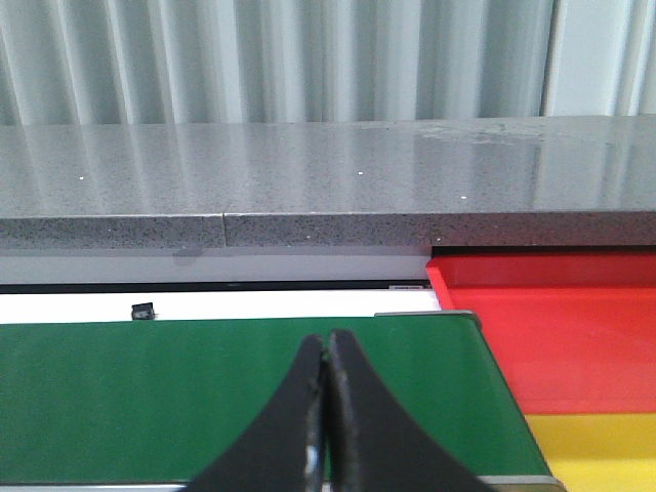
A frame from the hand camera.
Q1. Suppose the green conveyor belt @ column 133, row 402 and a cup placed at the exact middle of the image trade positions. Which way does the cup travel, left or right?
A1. left

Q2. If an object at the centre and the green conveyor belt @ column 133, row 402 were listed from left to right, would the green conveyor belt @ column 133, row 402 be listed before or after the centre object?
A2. before

